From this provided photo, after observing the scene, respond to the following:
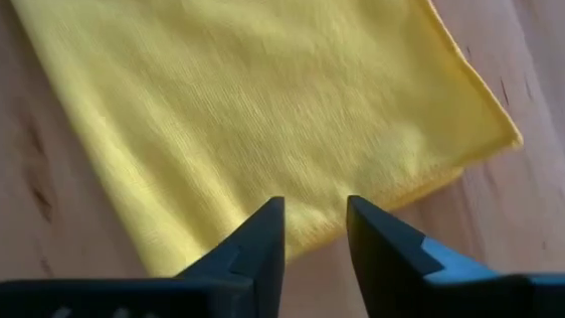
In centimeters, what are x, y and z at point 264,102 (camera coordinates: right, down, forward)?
(-0.9, -3.0, 17.3)

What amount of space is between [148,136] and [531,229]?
0.694ft

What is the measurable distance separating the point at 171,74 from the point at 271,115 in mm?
57

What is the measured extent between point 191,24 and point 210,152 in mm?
69

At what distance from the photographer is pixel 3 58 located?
0.556 feet

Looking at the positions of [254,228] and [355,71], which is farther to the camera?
[355,71]

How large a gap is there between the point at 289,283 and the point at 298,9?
14.6 cm

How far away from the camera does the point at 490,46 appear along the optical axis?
17.6 cm

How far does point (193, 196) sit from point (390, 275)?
0.12 m

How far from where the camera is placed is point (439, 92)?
174 millimetres

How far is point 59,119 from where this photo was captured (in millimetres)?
170

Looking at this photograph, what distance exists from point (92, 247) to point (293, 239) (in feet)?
0.34

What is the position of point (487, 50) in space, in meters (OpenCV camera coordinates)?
(0.113, -0.060, 0.176)

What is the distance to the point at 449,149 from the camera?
0.17 m

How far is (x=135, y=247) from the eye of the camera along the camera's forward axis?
169 millimetres

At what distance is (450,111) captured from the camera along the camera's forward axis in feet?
0.57

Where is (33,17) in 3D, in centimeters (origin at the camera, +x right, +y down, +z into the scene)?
(-13.1, -7.5, 17.1)

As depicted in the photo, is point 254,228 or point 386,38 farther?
point 386,38

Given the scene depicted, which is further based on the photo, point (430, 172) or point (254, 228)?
point (430, 172)

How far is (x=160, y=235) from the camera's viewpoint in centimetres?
16.9

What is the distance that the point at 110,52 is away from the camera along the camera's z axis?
0.561ft
